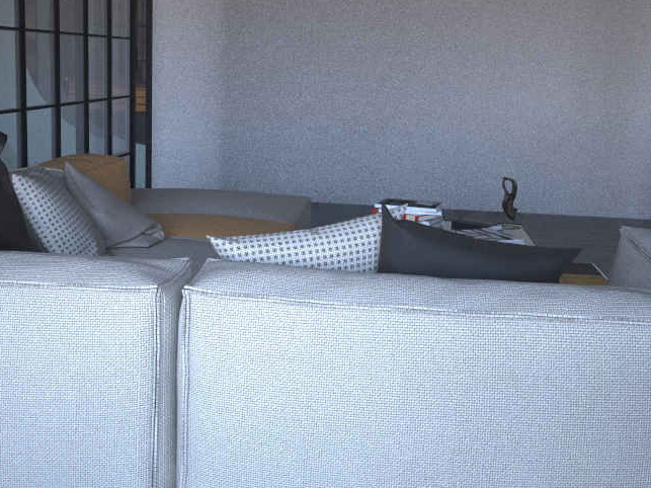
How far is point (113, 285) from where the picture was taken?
180 centimetres

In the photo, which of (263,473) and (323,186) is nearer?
(263,473)

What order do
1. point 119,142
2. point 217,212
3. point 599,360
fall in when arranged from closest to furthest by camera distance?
point 599,360
point 217,212
point 119,142

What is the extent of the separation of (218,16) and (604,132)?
3027mm

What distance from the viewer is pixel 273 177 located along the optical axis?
6.97m

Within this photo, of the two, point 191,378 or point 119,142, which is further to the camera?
point 119,142

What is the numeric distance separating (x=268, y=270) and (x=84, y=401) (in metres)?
0.45

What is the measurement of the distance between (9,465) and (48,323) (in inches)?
11.9

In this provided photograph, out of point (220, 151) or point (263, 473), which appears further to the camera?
point (220, 151)

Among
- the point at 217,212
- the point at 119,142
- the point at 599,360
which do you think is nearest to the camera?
the point at 599,360

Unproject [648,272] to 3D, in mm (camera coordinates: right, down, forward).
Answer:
(807, 71, 2270)

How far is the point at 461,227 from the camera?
3852mm

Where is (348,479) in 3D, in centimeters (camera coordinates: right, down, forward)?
(4, 46, 176)

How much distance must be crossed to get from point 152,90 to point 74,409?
5.40 meters

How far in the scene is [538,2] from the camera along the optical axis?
655cm

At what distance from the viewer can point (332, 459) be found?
1.76 meters

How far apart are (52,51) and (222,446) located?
3.28 m

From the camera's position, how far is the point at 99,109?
209 inches

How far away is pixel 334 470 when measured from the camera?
69.3 inches

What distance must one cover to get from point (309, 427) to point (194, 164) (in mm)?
5432

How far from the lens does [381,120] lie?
6.81 metres

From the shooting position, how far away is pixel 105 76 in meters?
5.37

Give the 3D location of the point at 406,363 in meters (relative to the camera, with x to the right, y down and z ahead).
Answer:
(0.16, 0.23, 1.74)
